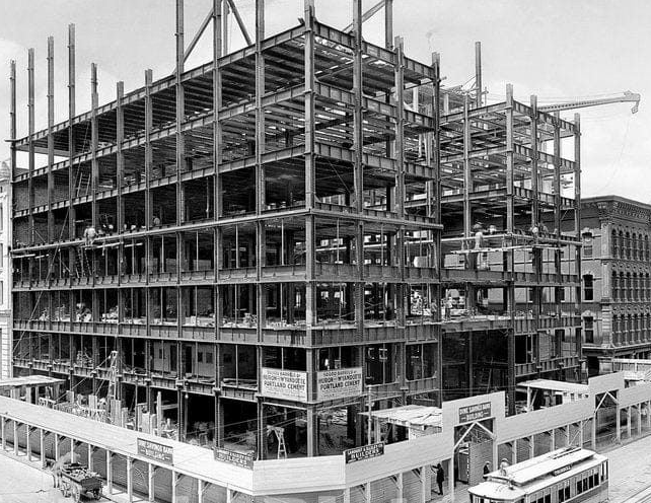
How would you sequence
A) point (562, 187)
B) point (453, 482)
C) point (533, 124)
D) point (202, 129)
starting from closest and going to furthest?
point (453, 482), point (202, 129), point (533, 124), point (562, 187)

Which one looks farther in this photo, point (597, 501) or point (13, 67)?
point (13, 67)

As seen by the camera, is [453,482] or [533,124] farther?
[533,124]

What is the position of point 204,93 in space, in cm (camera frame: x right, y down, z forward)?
(-847, -1101, 5083)

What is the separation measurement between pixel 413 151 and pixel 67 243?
27.6 metres

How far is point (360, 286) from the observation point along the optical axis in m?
41.1

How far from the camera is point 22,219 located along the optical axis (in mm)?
64999

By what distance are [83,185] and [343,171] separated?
25.9 meters

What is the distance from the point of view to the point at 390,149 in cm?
5001

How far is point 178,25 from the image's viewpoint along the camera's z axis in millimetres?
48227

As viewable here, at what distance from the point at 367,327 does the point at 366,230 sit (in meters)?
8.68

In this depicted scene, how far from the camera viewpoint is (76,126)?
58585 mm

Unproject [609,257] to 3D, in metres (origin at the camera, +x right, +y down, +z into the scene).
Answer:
(26.35, 0.44, 70.37)

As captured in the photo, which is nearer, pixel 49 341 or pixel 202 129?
pixel 202 129

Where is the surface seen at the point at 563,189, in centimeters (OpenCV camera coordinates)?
(2256, -599, 7141)

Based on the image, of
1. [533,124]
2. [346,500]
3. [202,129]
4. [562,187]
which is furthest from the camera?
[562,187]

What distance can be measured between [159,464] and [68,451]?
12.9 metres

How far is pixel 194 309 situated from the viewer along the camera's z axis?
4962 centimetres

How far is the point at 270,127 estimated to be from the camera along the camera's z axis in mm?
48644

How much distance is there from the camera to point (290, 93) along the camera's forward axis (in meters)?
39.5

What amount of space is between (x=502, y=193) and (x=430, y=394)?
16.5 m

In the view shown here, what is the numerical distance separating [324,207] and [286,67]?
10294mm

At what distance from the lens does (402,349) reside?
44.5m
